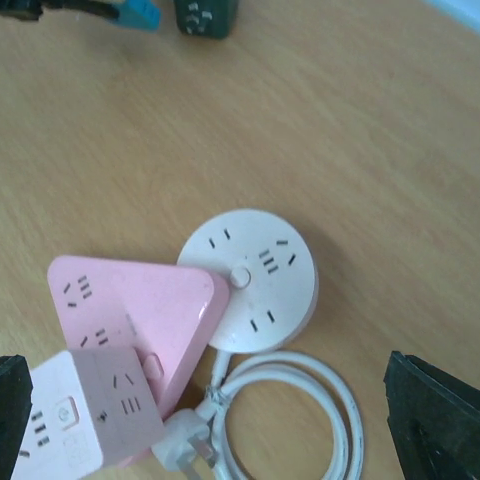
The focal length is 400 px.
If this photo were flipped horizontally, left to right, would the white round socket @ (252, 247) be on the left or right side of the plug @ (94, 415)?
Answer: left
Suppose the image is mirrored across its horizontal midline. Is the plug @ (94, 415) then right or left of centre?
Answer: left
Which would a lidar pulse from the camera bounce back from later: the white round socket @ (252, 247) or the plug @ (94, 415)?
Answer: the white round socket
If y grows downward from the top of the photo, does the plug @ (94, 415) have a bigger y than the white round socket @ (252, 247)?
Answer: yes
